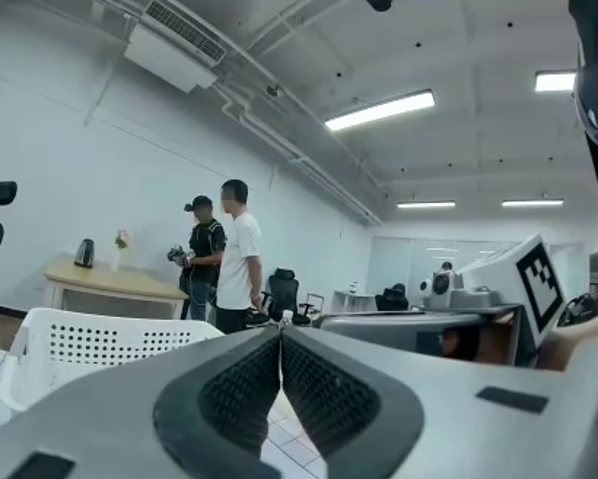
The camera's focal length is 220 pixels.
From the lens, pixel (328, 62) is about 88.7 in away.
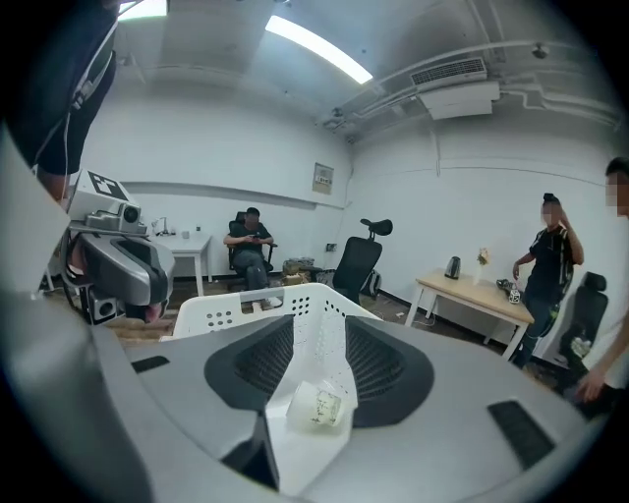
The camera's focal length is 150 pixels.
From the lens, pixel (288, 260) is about 112.6 in away.
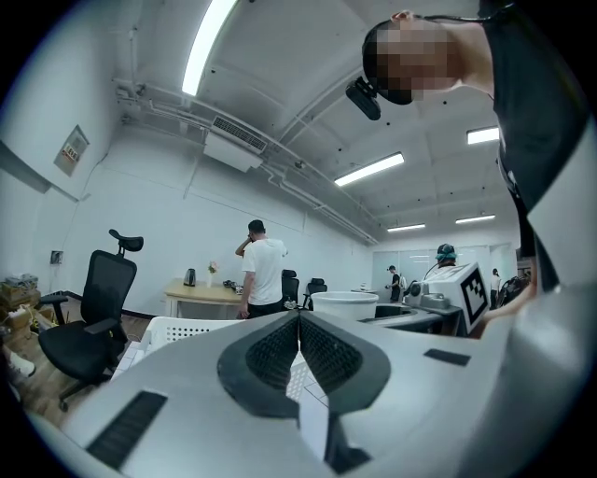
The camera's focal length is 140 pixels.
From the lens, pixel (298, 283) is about 115.9 in away.
